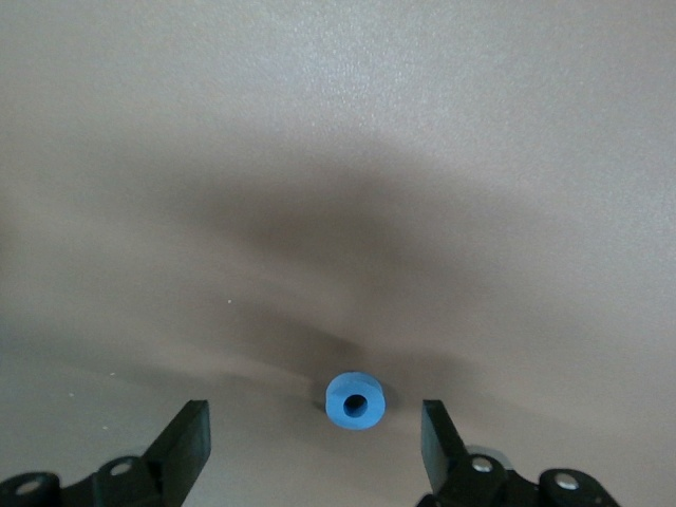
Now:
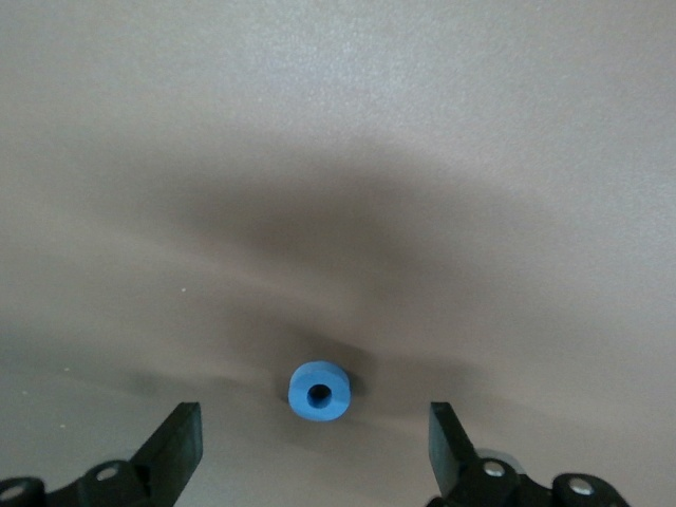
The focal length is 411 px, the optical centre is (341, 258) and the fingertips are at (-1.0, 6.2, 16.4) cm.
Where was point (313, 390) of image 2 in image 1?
[350, 399]
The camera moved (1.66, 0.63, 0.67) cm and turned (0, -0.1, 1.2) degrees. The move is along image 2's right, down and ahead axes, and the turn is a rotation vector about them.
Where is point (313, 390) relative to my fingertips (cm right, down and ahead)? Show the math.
In image 1: (350, 399)
Lens distortion: small
With the camera's turn undone = (350, 399) rotated by (0, 0.1, -1.2) degrees = (354, 399)
Shift in x = 354 - 313 = 41 px
Pixels from centre = 354 - 341 = 13 px
Depth = (focal length * move right - pixels from centre * move ahead) / shift = (411 * 1.66 - 13 * 0.67) / 41 = (682.26 - 8.71) / 41 = 673.55 / 41 = 16.4 cm
Right of the camera = (x - centre x) * depth / focal length = (313 - 341) * 16.4 / 411 = -1.1 cm
Down from the camera = (y - centre y) * depth / focal length = (390 - 258) * 16.4 / 411 = 5.3 cm
From the fingertips = (right, down, depth) - fingertips = (-1.1, 5.3, 16.4) - (-1.0, 6.2, 16.4) = (-0.1, -0.9, 0.0) cm
Between the fingers? yes
